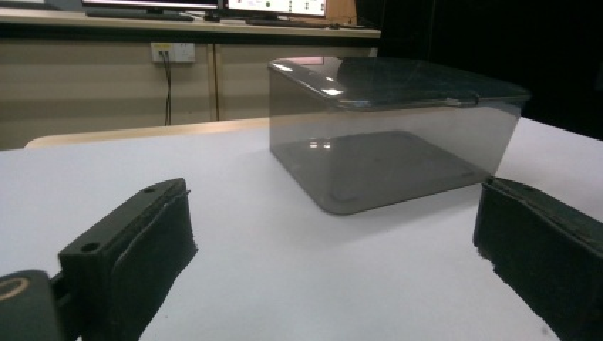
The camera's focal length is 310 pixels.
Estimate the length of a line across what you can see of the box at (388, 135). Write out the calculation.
Physical size ≈ 25.3 cm
Edges: (270, 135), (511, 135)
Size in the image = 511 - 270 = 241 px
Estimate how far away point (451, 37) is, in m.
1.335
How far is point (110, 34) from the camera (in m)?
1.160
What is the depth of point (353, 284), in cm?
20.2
